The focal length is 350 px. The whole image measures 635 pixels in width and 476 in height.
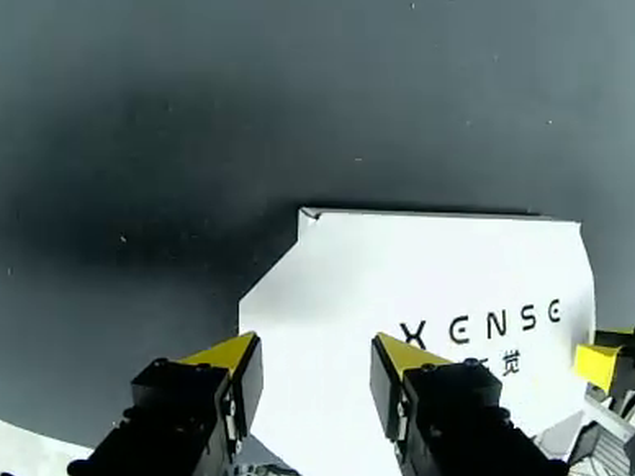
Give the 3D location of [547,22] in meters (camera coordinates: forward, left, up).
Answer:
(0.208, -0.203, 0.184)

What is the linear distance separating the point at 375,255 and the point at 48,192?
0.20 metres

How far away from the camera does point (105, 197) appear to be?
178 millimetres

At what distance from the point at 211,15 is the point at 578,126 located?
0.30m

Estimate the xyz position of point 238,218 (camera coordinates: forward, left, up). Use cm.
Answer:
(19.5, 4.6, 1.1)

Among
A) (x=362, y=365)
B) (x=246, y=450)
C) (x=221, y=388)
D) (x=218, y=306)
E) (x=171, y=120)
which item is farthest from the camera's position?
(x=246, y=450)

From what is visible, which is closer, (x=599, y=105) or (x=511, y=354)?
(x=511, y=354)

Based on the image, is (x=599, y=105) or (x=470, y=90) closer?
(x=470, y=90)

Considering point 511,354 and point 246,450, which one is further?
point 246,450

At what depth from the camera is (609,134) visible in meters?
0.24

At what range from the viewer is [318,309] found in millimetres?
150

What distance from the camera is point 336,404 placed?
0.14m

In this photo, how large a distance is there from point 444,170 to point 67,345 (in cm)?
28.6

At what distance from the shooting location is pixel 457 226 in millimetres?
178

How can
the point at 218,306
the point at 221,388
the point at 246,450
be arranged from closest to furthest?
the point at 221,388 → the point at 218,306 → the point at 246,450

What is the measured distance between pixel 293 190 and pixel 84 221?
13.3 cm

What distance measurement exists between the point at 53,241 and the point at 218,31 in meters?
0.17

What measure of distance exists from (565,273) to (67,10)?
1.273ft

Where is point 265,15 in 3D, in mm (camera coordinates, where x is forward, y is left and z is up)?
(175, 31, 133)

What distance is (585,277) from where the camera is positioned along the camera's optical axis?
0.20m

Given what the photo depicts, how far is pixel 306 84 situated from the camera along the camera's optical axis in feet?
0.61

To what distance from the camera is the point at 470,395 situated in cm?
7.3

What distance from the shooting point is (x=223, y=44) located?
0.17 m
